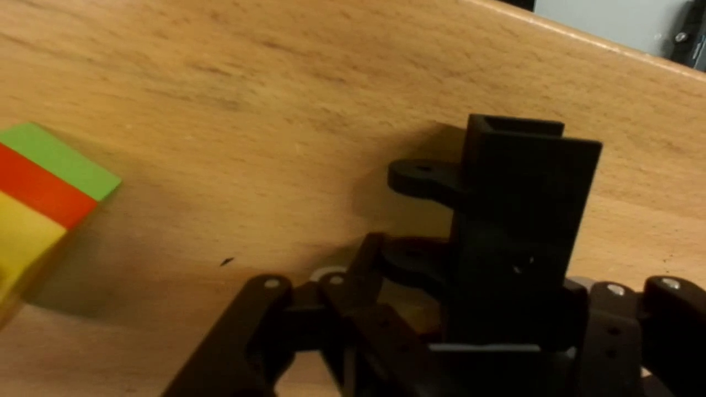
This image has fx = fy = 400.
(1) What depth would a depth sensor at the camera report for the surface at (142, 135) (metres)? Digits only.
Solution: 0.135
(2) What depth would a depth sensor at the camera report for the surface at (623, 177) (metres)? Digits only.
Solution: 0.171
(3) What depth would a depth sensor at the camera report for the surface at (310, 132) (metres)? Digits only.
Solution: 0.143
(4) What depth would a depth sensor at the camera report for the surface at (79, 55) (metres)? Digits only.
Solution: 0.124
(5) What depth would a depth sensor at the camera report for the surface at (175, 161) (metres)? Digits only.
Solution: 0.140
(6) What depth would a depth sensor at the camera report for the surface at (554, 127) (metres)? Digits only.
Solution: 0.126
(7) Roughly how far is the surface at (175, 161) from the surface at (310, 132) in the actual scene (metres)? Digits only.
Solution: 0.048
